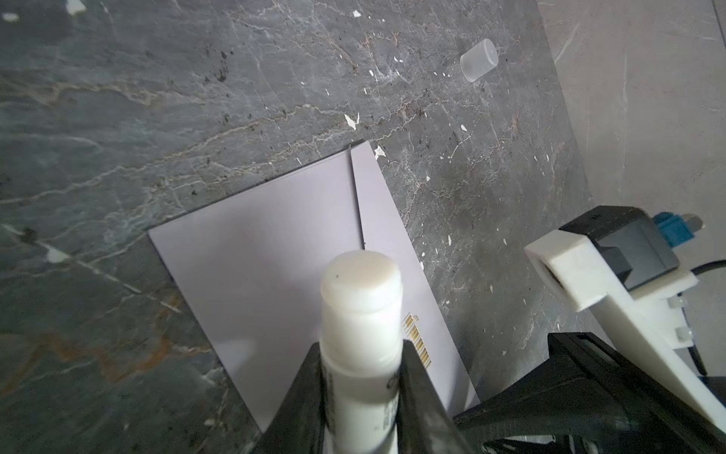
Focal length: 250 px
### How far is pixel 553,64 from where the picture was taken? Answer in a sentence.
Pixel 553,64 appears at a camera distance of 18.2 inches.

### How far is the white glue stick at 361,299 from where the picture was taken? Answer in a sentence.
The white glue stick at 361,299 appears at a camera distance of 2.4 inches.

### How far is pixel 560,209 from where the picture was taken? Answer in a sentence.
Pixel 560,209 appears at a camera distance of 13.6 inches.

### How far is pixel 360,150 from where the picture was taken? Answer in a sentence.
Pixel 360,150 appears at a camera distance of 5.9 inches.

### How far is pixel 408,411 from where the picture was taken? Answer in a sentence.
Pixel 408,411 appears at a camera distance of 2.8 inches.

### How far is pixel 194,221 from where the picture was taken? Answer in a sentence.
Pixel 194,221 appears at a camera distance of 3.7 inches.

